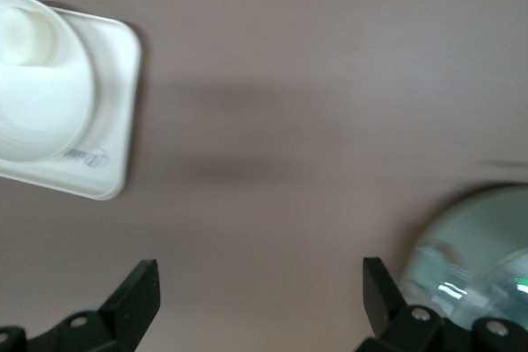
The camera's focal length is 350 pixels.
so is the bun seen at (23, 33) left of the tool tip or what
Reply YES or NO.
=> YES
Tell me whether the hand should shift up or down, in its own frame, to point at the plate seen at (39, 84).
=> Move up.
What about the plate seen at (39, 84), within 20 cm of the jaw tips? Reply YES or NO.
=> NO
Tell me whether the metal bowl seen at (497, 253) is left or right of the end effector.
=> I'd say right.
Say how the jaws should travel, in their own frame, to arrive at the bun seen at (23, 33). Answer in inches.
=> In the end effector's own frame, reaching the bun seen at (23, 33) takes a move of 11.7 in left, 6.1 in up and 10.6 in forward.
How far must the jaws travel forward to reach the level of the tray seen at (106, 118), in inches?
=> Something like 10.5 in.
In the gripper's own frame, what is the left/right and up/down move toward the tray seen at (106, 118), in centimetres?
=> It's 20.3 cm left and 5.4 cm up in the gripper's frame.
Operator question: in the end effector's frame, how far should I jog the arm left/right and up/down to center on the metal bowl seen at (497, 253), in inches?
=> Go 7.6 in right and 2.0 in down.
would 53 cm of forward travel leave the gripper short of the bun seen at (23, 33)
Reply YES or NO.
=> NO
